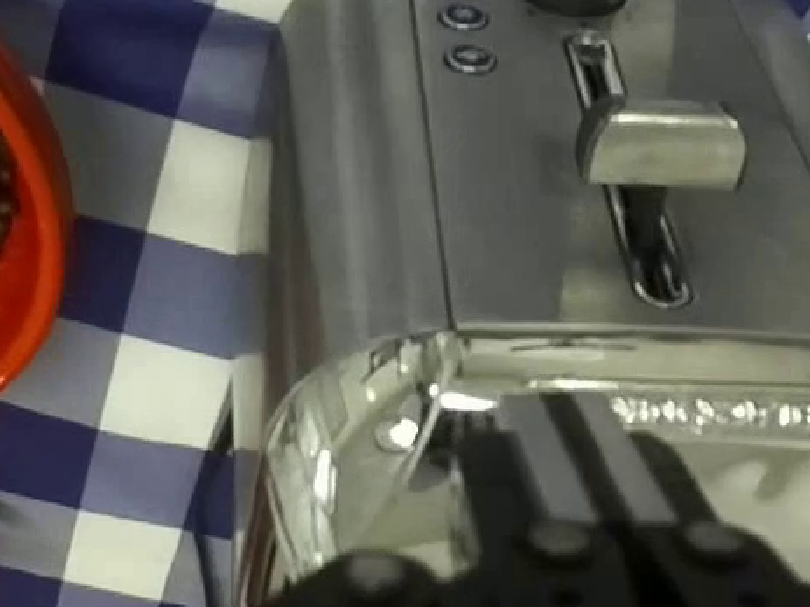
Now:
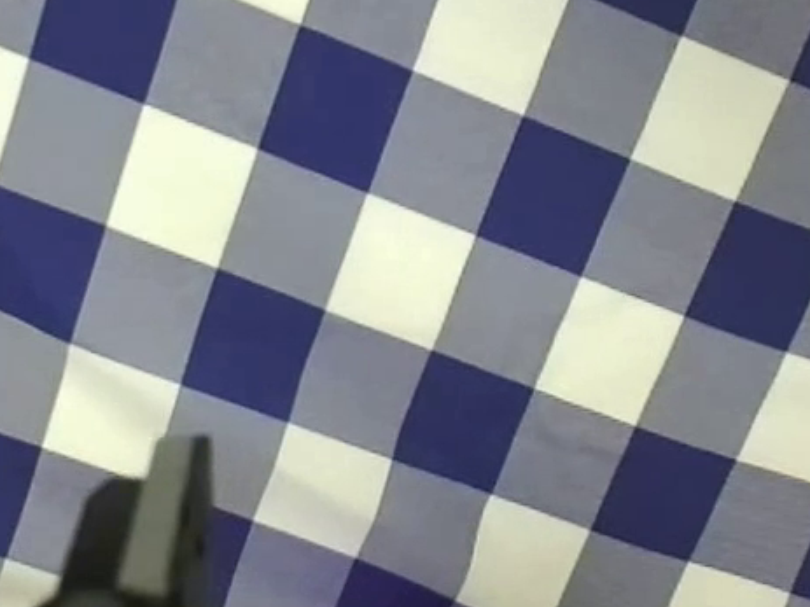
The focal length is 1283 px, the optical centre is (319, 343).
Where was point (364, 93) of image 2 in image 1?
out of view
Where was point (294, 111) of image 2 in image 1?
out of view
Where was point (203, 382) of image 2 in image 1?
out of view
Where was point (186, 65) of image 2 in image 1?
out of view
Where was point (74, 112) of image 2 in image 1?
out of view
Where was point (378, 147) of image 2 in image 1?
out of view
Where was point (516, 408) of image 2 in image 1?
out of view
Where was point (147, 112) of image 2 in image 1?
out of view
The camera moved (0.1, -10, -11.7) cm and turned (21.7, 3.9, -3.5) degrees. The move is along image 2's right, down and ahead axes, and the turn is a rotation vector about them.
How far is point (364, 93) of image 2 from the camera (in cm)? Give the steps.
Match in image 1: out of view, so can't triangulate
Estimated depth ≈ 43.3 cm
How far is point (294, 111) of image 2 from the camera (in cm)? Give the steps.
Match in image 1: out of view, so can't triangulate
Estimated depth ≈ 43.4 cm
